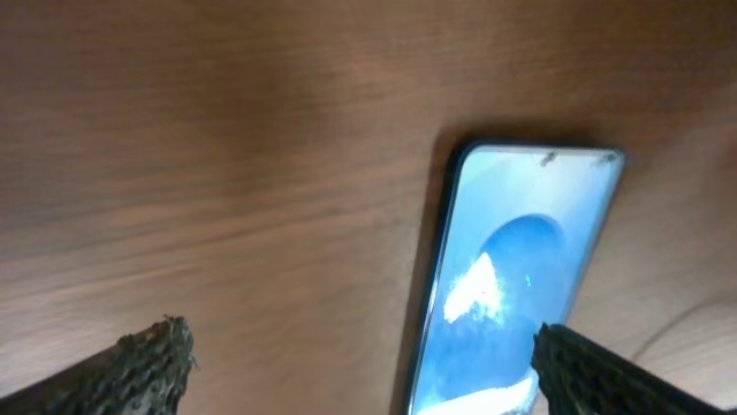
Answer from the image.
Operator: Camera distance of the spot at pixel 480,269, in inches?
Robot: About 5.8 in.
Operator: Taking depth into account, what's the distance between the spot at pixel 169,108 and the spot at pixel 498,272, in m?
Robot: About 0.129 m.
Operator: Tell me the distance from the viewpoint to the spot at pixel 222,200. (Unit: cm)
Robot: About 11.4 cm.
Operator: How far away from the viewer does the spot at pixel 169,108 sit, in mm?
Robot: About 100 mm.
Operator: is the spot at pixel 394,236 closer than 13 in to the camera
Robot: Yes.
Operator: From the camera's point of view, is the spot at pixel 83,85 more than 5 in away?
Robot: No.
